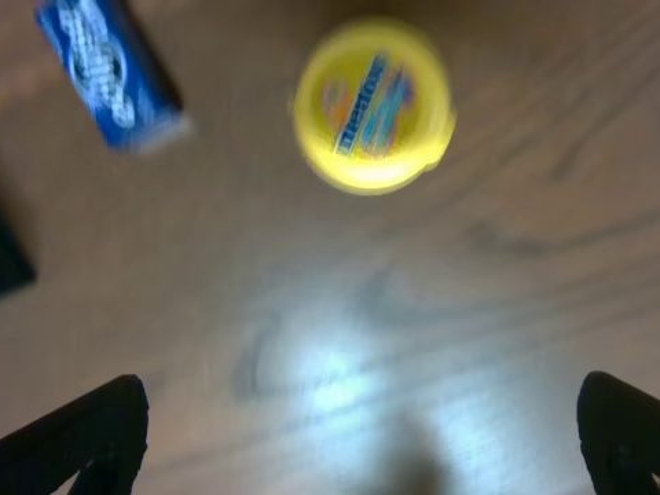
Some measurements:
Prompt: Align with the blue snack packet near x=127, y=94: left or right?
Response: Left.

